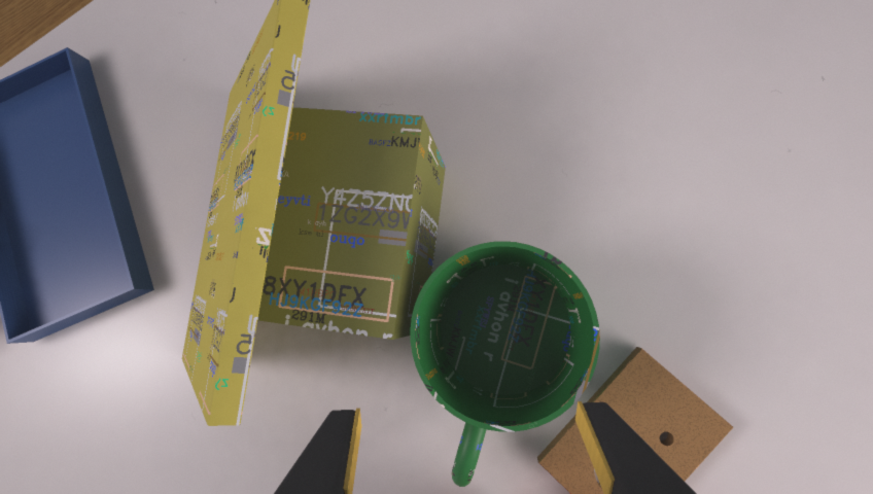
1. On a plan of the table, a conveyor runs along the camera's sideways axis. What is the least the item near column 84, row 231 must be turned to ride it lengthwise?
~68 deg
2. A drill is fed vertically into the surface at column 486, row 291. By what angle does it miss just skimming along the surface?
~90 deg
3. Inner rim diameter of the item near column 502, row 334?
~8 cm
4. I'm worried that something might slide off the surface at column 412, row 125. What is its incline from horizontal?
~0 deg
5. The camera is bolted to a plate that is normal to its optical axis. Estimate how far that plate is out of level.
~11 deg
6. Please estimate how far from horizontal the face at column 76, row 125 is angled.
~0 deg
